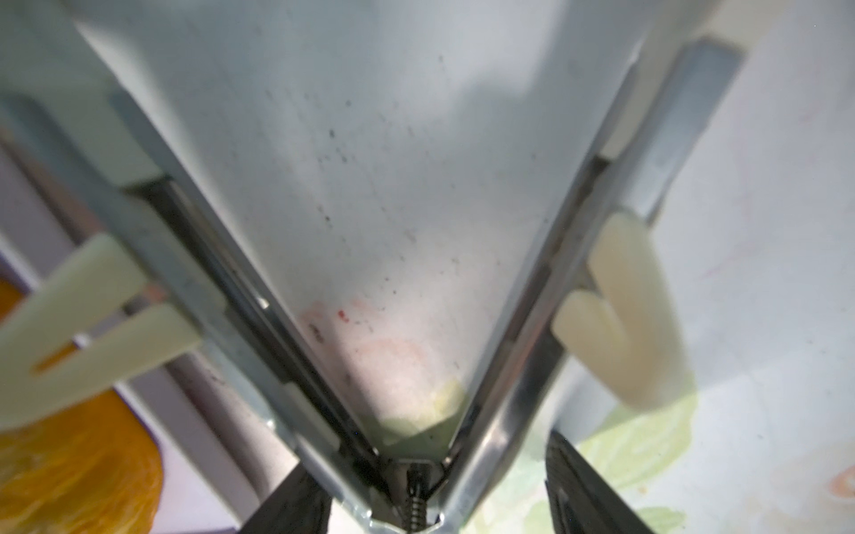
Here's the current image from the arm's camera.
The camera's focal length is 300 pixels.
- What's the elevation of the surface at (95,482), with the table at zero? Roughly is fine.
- 0.02 m
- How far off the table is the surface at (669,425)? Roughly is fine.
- 0.00 m
